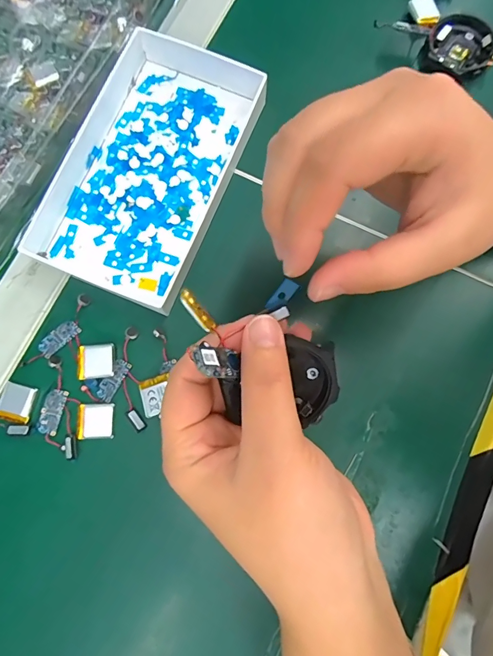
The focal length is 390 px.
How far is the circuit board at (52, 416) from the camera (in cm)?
24.7
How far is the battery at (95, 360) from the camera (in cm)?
25.1
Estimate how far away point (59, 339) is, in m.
0.25
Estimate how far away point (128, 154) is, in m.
0.25
